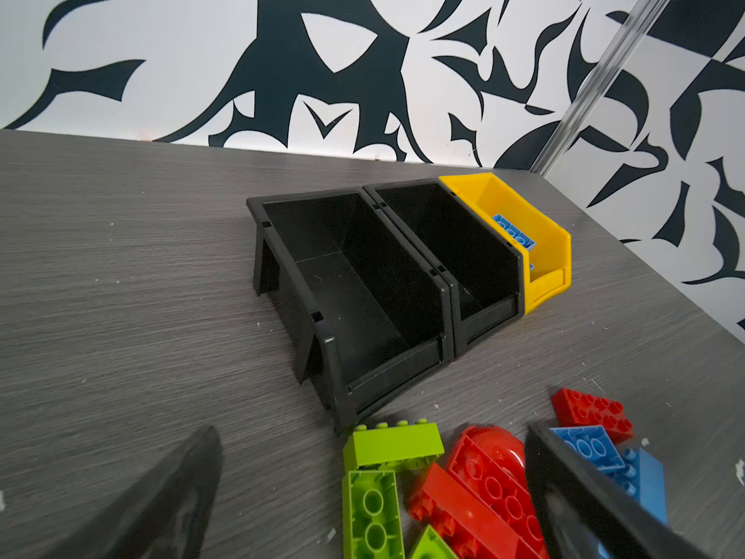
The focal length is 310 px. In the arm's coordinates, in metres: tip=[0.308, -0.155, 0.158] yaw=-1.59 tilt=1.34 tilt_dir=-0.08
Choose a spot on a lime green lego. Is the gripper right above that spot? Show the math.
Lime green lego: pixel (371, 509)
Where the gripper would land: (299, 552)
Offset right in the picture ≈ 0.039 m
Offset up in the picture ≈ 0.018 m
Picture right, in the arm's axes = (cos(yaw), sin(yaw)) = (cos(-1.59), sin(-1.59)) = (-0.019, -1.000)
Picture up, in the arm's axes = (-sin(yaw), cos(yaw)) = (1.000, -0.019)
Move = offset right · picture right + offset up · picture up = 0.039 · (-0.019, -1.000) + 0.018 · (1.000, -0.019) = (0.017, -0.039) m
Target = tip + move = (0.308, -0.155) + (0.017, -0.039) = (0.325, -0.194) m
Distance to move = √(0.017² + (-0.039)²) = 0.043 m
Lined up (within 0.02 m)? 0.043 ≥ 0.02, so no
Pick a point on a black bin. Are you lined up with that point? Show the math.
Black bin: pixel (359, 296)
Where the gripper would land: (299, 552)
Offset right in the picture ≈ 0.030 m
Offset up in the picture ≈ 0.195 m
Picture right, in the arm's axes = (cos(yaw), sin(yaw)) = (cos(-1.59), sin(-1.59)) = (-0.019, -1.000)
Picture up, in the arm's axes = (-sin(yaw), cos(yaw)) = (1.000, -0.019)
Move = offset right · picture right + offset up · picture up = 0.030 · (-0.019, -1.000) + 0.195 · (1.000, -0.019) = (0.194, -0.034) m
Target = tip + move = (0.308, -0.155) + (0.194, -0.034) = (0.502, -0.189) m
Distance to move = √(0.194² + (-0.034)²) = 0.197 m
Lined up (within 0.02 m)? 0.197 ≥ 0.02, so no
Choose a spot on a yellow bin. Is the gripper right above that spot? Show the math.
Yellow bin: pixel (483, 191)
Where the gripper would land: (299, 552)
Offset right in the picture ≈ 0.203 m
Offset up in the picture ≈ 0.385 m
Picture right, in the arm's axes = (cos(yaw), sin(yaw)) = (cos(-1.59), sin(-1.59)) = (-0.019, -1.000)
Picture up, in the arm's axes = (-sin(yaw), cos(yaw)) = (1.000, -0.019)
Move = offset right · picture right + offset up · picture up = 0.203 · (-0.019, -1.000) + 0.385 · (1.000, -0.019) = (0.381, -0.210) m
Target = tip + move = (0.308, -0.155) + (0.381, -0.210) = (0.689, -0.365) m
Distance to move = √(0.381² + (-0.210)²) = 0.435 m
Lined up (within 0.02 m)? 0.435 ≥ 0.02, so no
